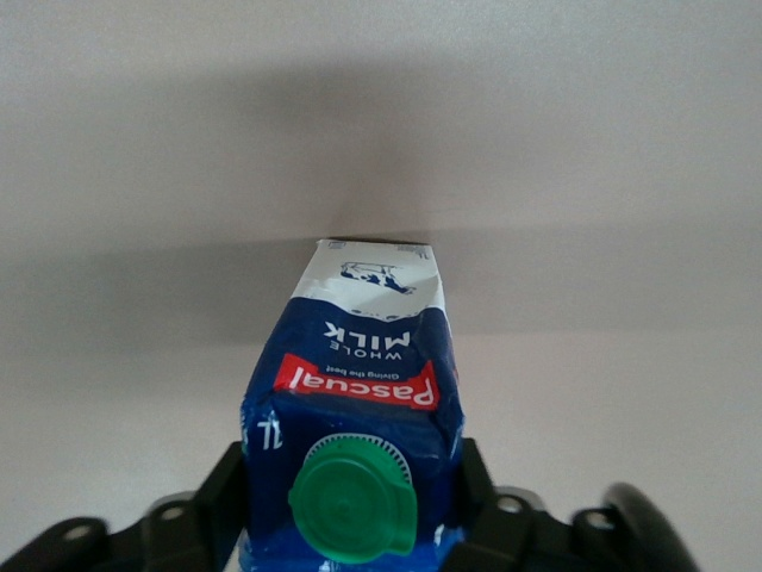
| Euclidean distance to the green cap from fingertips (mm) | 43 |
